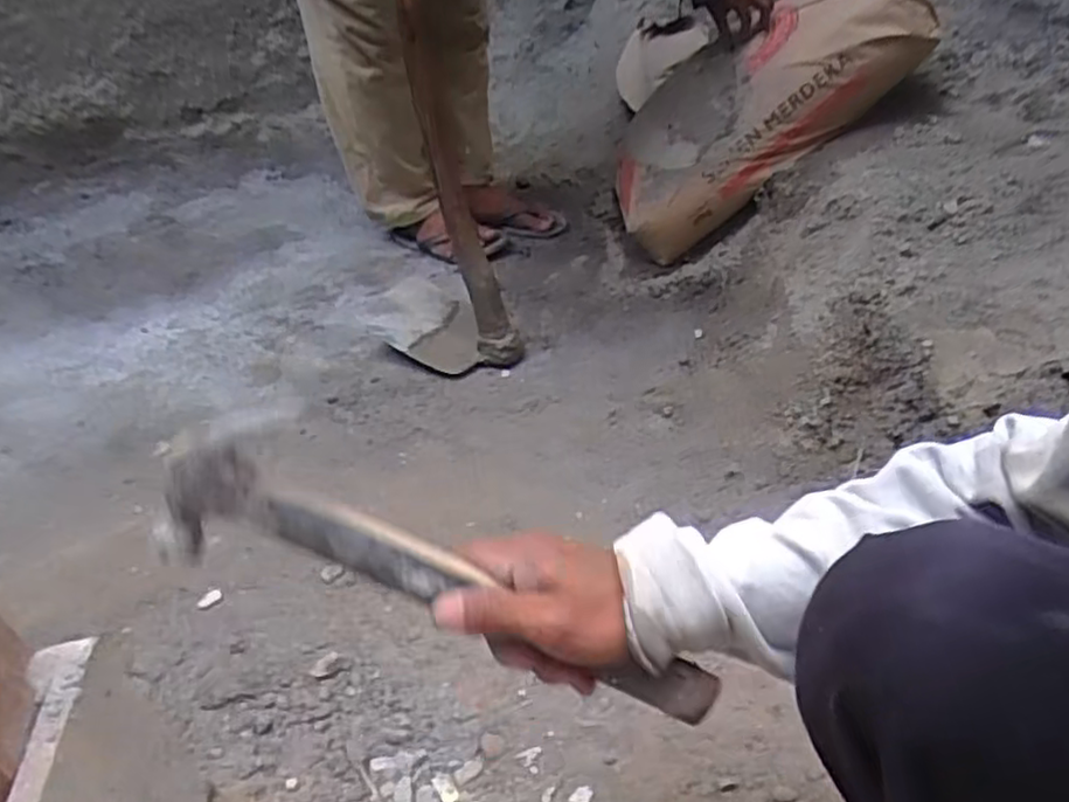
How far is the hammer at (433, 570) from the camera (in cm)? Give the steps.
Opposite edges: (165, 502), (719, 680)
Physical size parallel to the image plane ≈ 30.5 cm
Size in pixels = √((719 − 165)² + (680 − 502)²) = 582 px
Focal length ≈ 810 px
Depth = focal length × physical size ÷ size in pixels = 810 × 30.5 ÷ 582 = 42.4 cm
